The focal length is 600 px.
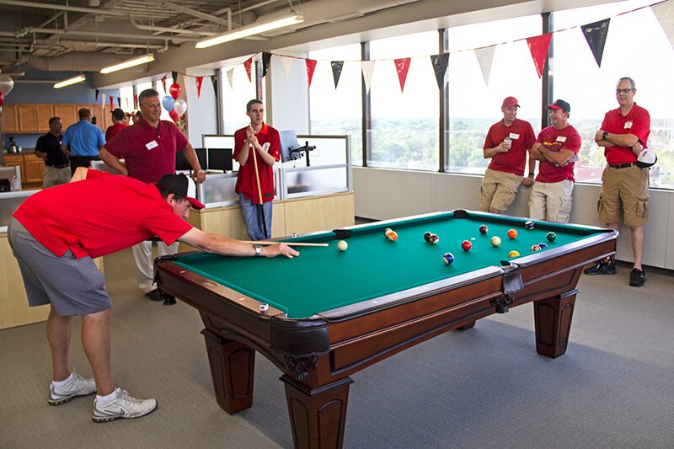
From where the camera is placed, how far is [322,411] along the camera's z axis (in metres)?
2.15

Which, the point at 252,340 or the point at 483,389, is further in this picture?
the point at 483,389

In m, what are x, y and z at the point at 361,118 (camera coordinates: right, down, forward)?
(0.34, -1.47, 8.30)

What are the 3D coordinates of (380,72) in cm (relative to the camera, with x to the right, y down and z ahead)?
(57, -201, 793)

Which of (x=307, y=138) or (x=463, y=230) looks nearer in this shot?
(x=463, y=230)

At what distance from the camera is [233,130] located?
11406 mm

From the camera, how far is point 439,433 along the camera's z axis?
2.61 metres

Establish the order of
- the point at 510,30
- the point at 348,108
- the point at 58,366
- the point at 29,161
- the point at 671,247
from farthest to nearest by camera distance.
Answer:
the point at 29,161 → the point at 348,108 → the point at 510,30 → the point at 671,247 → the point at 58,366

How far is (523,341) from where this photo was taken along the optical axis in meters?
3.66

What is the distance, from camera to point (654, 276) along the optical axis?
508 cm

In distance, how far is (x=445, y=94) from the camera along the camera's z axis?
23.1 feet

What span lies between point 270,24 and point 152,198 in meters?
4.24

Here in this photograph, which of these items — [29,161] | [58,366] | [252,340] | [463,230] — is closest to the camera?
[252,340]

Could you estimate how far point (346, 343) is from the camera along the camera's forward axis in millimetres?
2029

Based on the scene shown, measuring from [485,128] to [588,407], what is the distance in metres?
4.38

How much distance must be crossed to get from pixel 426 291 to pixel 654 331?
230 centimetres

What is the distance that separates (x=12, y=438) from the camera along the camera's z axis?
8.64ft

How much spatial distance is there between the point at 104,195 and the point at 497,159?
13.7 feet

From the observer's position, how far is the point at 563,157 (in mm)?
5242

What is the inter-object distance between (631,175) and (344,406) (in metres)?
3.72

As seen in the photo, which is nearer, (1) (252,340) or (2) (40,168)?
(1) (252,340)

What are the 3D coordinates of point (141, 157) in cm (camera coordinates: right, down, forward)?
(-147, -50, 451)

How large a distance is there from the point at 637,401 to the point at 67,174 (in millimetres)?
7729
